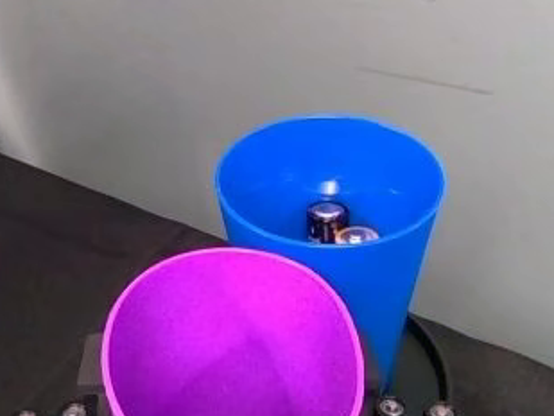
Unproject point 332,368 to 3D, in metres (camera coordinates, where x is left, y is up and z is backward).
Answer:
(-0.010, -0.031, -0.147)

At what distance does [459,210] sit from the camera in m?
0.72

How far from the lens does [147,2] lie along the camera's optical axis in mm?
743

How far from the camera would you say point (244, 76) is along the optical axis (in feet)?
2.44

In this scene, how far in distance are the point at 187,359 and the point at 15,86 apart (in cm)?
91.8

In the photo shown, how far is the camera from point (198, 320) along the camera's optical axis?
153 millimetres

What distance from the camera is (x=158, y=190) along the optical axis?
96.3cm

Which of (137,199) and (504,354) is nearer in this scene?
(504,354)

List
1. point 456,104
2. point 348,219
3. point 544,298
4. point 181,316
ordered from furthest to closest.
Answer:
point 544,298, point 456,104, point 348,219, point 181,316

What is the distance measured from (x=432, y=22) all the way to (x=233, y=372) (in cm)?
50.4

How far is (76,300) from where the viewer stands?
0.41 m

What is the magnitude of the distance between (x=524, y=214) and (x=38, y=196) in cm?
44.5

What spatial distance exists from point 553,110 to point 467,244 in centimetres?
18.7

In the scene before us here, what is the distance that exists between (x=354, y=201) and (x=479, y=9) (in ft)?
1.26

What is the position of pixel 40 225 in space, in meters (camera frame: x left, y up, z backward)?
(0.156, -0.012, -0.454)

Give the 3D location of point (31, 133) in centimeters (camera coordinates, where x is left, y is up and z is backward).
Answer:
(37.3, 11.1, -103.5)

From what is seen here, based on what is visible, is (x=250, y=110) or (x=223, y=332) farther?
(x=250, y=110)

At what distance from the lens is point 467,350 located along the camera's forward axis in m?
0.38

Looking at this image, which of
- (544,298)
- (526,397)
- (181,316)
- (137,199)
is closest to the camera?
(181,316)

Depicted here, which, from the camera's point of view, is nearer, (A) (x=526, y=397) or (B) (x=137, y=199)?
(A) (x=526, y=397)

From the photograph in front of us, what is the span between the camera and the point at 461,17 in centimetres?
59.0

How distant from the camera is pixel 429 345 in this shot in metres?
0.27

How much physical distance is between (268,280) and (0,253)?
33.9 centimetres
